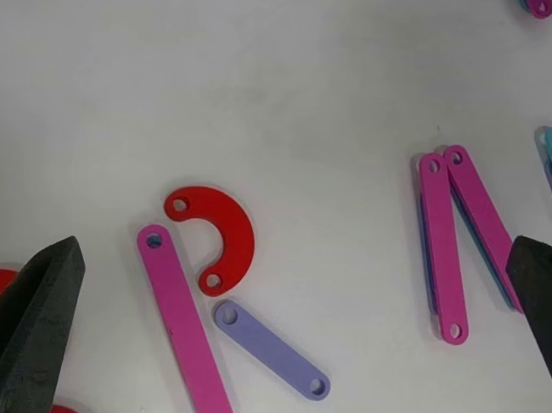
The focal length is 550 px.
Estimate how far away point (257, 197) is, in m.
0.350
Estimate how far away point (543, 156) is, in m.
0.408
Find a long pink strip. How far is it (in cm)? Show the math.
Position in the image: (442, 240)
Edges: (430, 153), (455, 344)
Size in pixels = sqrt((455 - 430)**2 + (344 - 153)**2) = 193 px
Actual size ~ 13.1 cm
Distance = focal length * actual size / size in pixels = 550 * 13.1 / 193 = 37.3 cm
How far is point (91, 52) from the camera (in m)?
0.333
